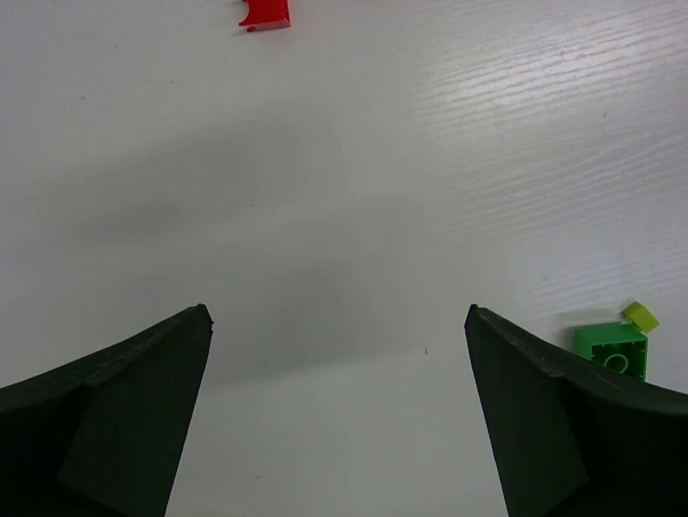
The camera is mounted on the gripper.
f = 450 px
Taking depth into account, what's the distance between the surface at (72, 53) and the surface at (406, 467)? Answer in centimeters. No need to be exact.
Around 31 cm, point to point.

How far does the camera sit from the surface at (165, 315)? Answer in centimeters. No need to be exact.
Approximately 27 cm.

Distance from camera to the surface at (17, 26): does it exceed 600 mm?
No.

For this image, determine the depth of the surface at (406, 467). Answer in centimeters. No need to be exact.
It's roughly 29 cm from the lens.

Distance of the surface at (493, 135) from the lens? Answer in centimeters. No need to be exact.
Approximately 23 cm.

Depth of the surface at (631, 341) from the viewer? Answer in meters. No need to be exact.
Around 0.24 m.

